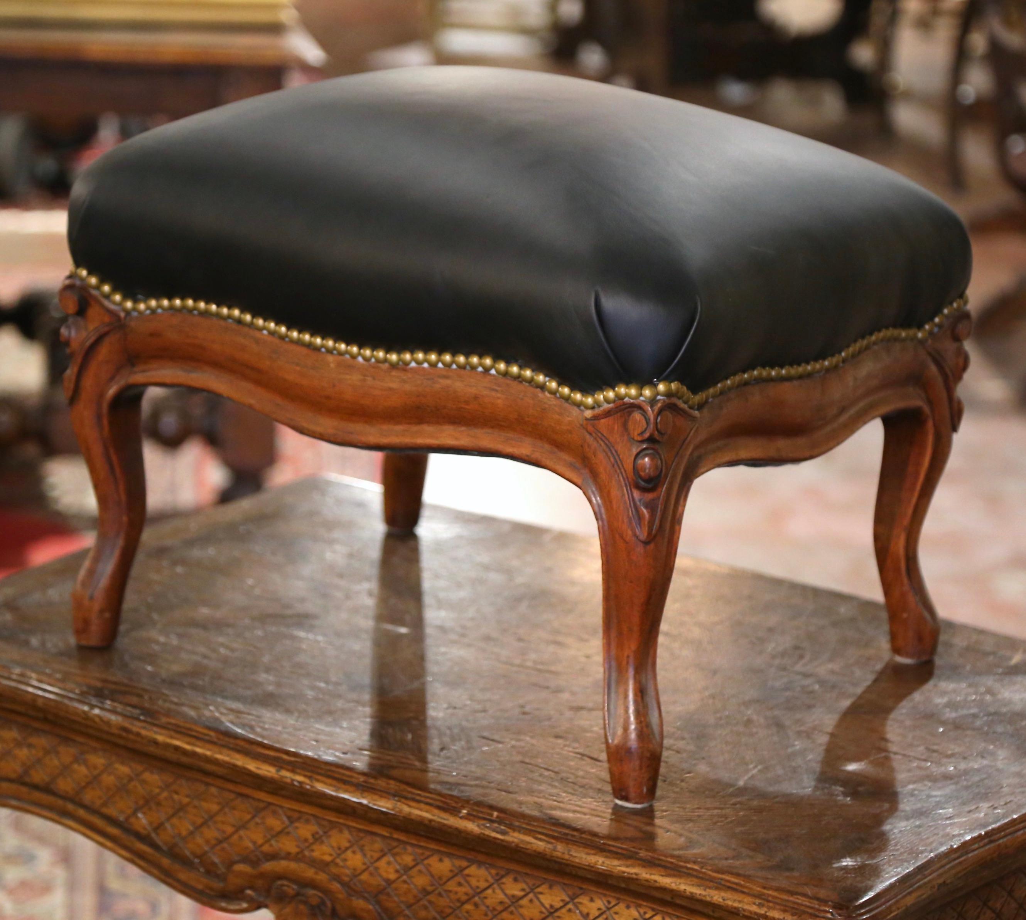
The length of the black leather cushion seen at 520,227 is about fifty-one centimetres.
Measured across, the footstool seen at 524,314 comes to fifty-one centimetres.
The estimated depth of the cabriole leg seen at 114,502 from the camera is one hundred forty-three centimetres.
